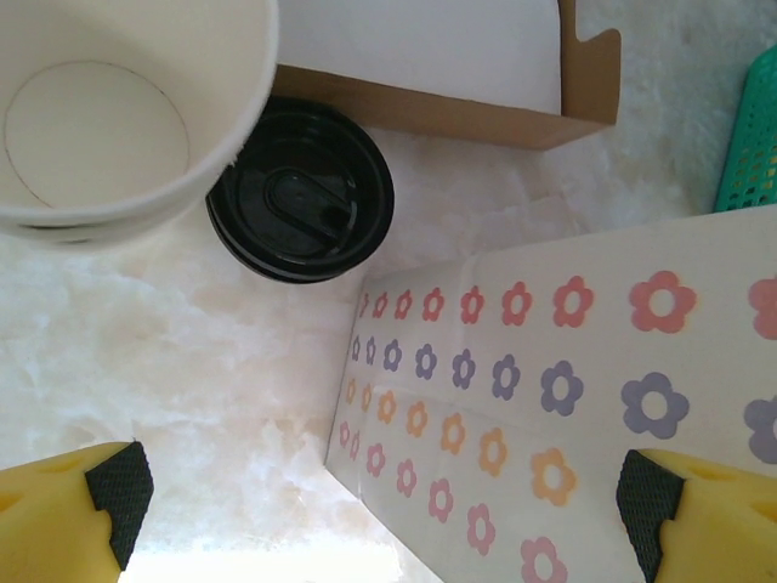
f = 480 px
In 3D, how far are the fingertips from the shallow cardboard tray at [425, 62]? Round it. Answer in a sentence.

I'd put it at 25 centimeters.

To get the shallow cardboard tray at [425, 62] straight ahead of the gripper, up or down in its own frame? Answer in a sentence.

For pointing at the shallow cardboard tray at [425, 62], the required vertical shift in the end effector's frame is up.

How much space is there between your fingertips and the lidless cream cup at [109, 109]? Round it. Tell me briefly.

Roughly 17 centimeters.

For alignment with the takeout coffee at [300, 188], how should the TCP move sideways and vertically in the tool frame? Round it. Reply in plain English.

4 centimeters left and 2 centimeters up to line up with the takeout coffee at [300, 188].

